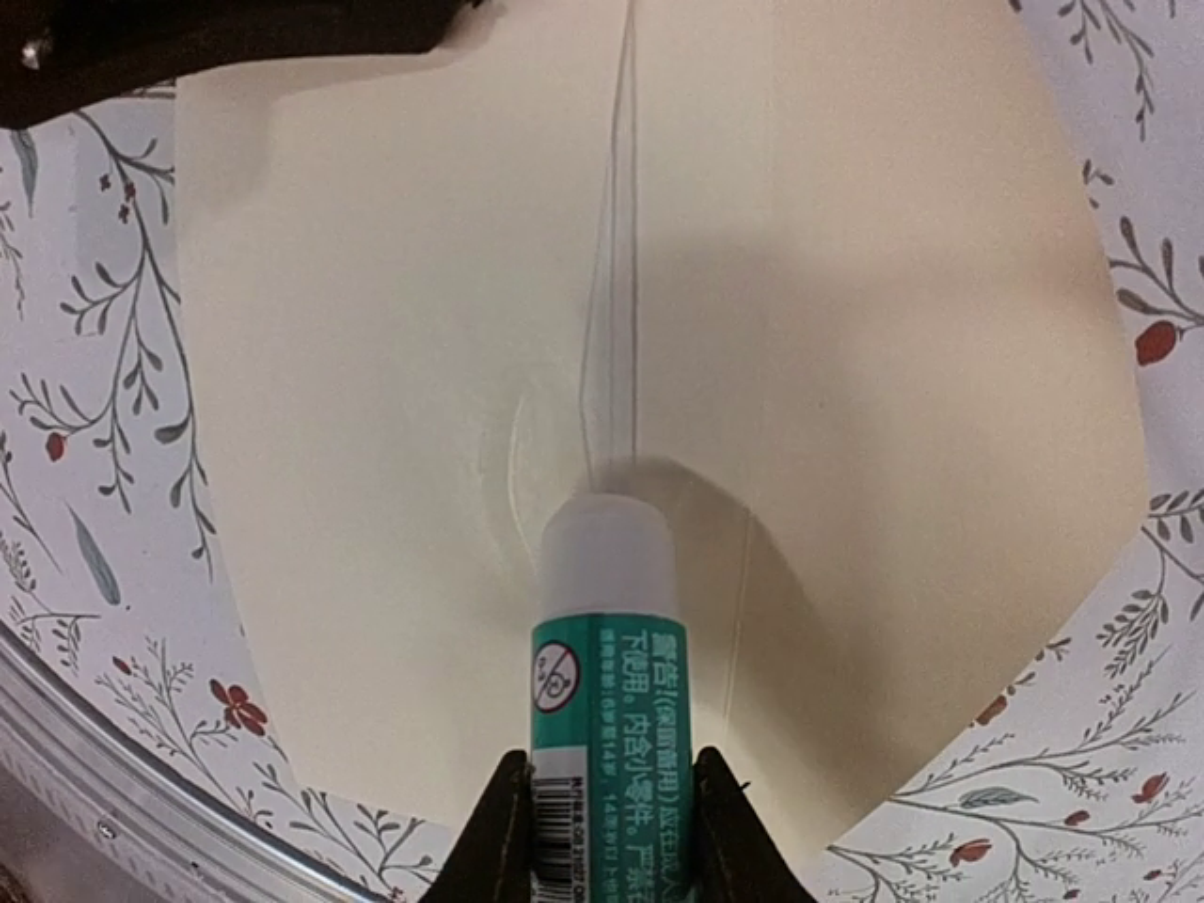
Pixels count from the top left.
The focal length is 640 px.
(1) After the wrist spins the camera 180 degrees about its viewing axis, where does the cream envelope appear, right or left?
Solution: Left
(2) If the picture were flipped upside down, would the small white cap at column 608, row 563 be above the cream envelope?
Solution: Yes
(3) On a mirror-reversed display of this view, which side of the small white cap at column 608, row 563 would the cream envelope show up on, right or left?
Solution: Left
